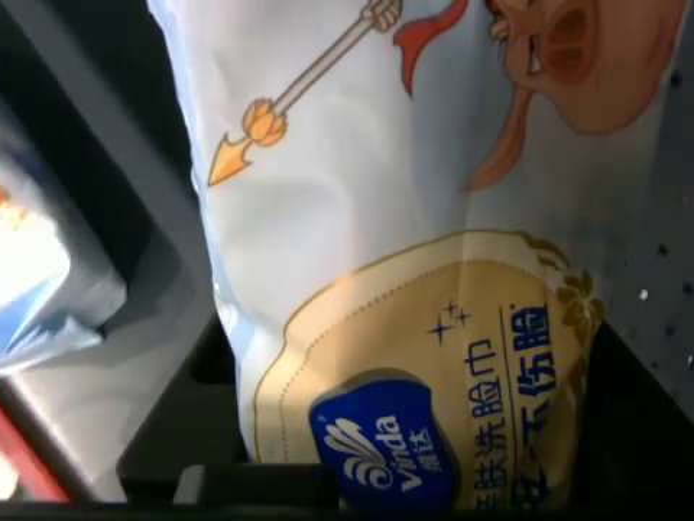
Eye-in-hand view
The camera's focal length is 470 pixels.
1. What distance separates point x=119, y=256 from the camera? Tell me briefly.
Point x=119, y=256 sits 26.8 centimetres from the camera.
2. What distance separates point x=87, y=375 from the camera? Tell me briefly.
Point x=87, y=375 sits 25.3 centimetres from the camera.
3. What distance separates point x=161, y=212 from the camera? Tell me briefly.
Point x=161, y=212 sits 27.8 centimetres from the camera.
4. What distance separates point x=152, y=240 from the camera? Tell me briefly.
Point x=152, y=240 sits 27.4 centimetres from the camera.
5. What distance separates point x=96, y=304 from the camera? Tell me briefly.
Point x=96, y=304 sits 22.9 centimetres from the camera.
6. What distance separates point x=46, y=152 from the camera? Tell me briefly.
Point x=46, y=152 sits 26.7 centimetres from the camera.
